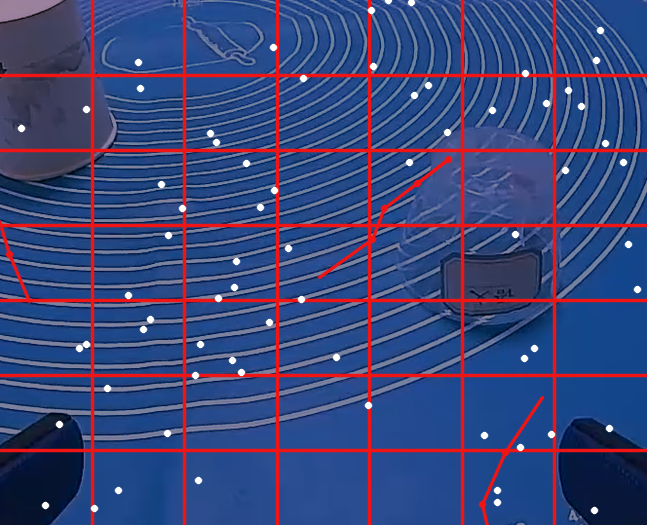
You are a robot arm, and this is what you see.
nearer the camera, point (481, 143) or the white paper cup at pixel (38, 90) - point (481, 143)
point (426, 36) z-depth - 17 in
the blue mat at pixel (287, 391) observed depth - 9 in
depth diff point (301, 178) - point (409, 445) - 4 in
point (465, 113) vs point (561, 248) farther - point (465, 113)
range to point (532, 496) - 8 in
